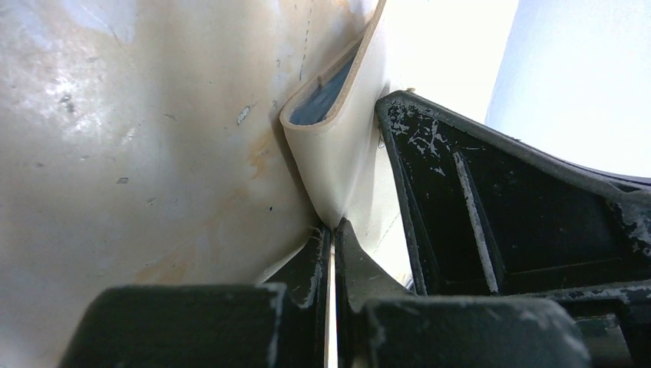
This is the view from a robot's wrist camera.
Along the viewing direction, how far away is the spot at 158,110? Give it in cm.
~7.1 cm
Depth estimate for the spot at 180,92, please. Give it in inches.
~2.9 in
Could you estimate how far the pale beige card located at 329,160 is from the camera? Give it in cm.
~10.9 cm
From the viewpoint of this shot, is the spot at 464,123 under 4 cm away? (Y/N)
N
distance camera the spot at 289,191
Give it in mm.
~122 mm
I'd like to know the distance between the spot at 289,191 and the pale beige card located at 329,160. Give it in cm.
~2.2 cm
